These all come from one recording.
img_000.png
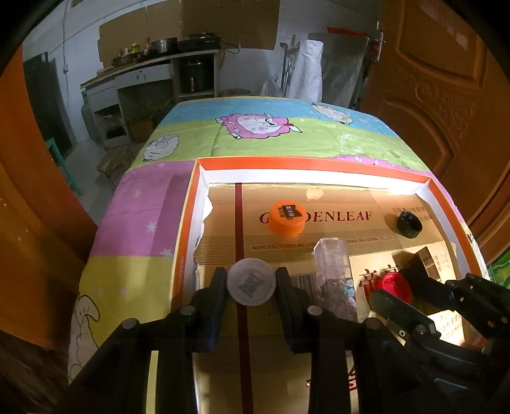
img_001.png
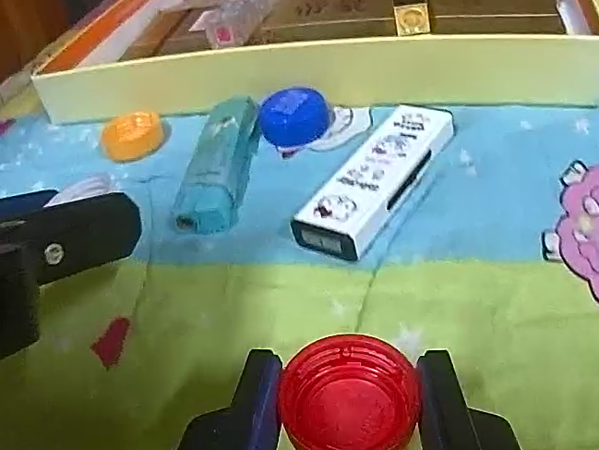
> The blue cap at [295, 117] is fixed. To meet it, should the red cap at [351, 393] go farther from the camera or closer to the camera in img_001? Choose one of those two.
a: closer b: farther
b: farther
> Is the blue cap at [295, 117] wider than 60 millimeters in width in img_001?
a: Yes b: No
b: No
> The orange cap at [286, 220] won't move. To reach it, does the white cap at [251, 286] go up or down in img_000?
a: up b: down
a: up
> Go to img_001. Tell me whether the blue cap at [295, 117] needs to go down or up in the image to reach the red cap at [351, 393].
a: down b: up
a: down
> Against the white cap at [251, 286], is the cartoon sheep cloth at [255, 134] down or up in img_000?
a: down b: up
b: up
